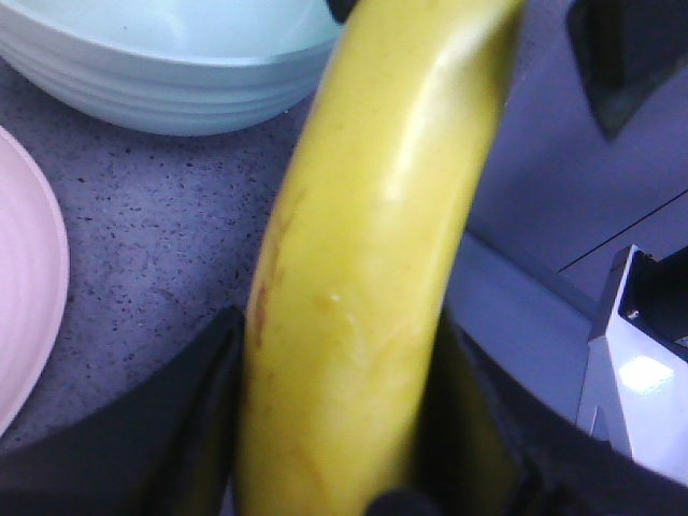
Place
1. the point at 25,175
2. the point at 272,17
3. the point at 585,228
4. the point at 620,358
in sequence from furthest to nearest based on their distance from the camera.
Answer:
the point at 585,228 > the point at 620,358 > the point at 272,17 > the point at 25,175

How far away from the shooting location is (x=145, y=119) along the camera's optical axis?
21.6cm

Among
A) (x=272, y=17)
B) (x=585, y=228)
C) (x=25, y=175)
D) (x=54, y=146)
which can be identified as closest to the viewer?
(x=25, y=175)

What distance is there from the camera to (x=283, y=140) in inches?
11.72

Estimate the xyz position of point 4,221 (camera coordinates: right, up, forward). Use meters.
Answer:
(-0.139, 0.005, 0.217)

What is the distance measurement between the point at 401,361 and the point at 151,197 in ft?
0.636

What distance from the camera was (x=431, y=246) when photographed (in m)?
0.099

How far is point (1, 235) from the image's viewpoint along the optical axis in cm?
21.5

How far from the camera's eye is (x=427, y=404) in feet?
0.357

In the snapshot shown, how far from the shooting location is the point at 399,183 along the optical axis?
9.7 centimetres

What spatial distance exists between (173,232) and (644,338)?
0.409 m

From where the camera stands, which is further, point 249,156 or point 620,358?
point 620,358

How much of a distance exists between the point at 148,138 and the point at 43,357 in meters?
0.127

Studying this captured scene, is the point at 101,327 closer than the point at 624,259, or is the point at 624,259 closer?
the point at 101,327

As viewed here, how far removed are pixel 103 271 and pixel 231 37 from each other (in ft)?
0.525

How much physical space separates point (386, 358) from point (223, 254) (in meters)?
0.171

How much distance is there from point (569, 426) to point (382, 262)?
0.039 meters

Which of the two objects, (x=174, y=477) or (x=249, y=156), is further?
(x=249, y=156)

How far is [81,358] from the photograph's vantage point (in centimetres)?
21.2

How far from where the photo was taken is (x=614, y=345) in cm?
44.9

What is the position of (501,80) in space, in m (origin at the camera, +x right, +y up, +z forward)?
(0.032, 0.032, 0.109)

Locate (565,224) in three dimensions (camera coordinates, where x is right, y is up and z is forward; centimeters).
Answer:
(53.4, 2.4, 128.0)

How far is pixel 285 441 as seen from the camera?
0.095 meters
